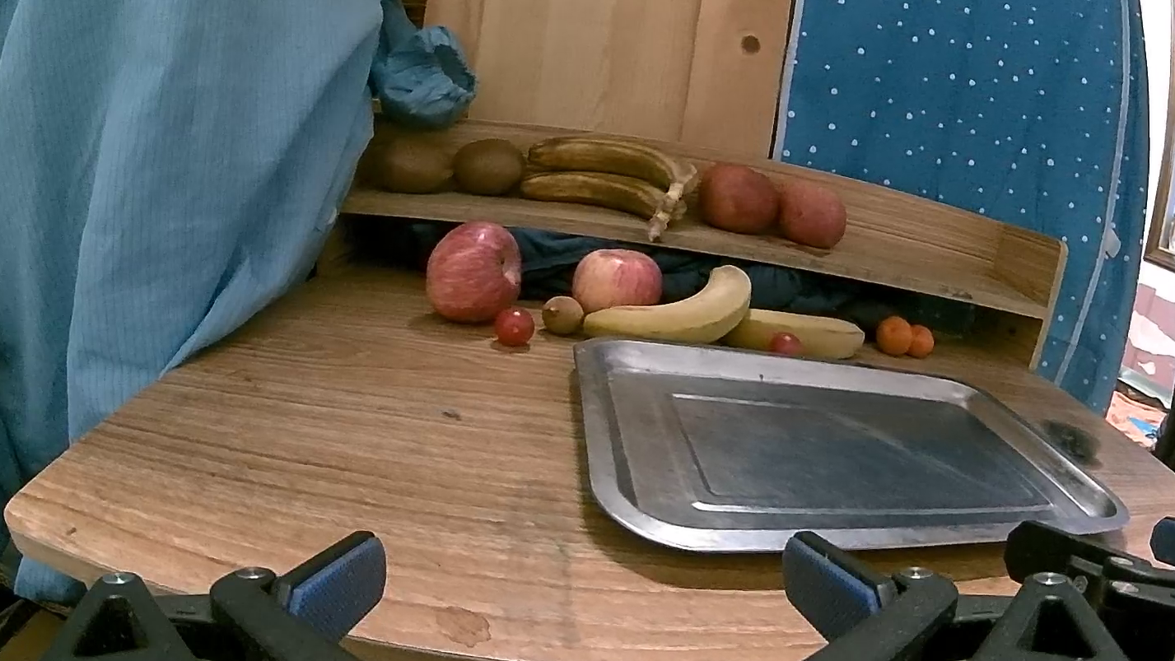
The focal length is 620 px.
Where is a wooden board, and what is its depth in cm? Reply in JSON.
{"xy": [346, 410], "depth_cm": 27.0}
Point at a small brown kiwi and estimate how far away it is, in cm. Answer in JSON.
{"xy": [487, 169], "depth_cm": 49.1}
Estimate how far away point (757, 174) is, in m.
0.488
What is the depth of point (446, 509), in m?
0.215
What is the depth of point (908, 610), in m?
0.081
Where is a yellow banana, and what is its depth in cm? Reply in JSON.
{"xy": [698, 321], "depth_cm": 38.2}
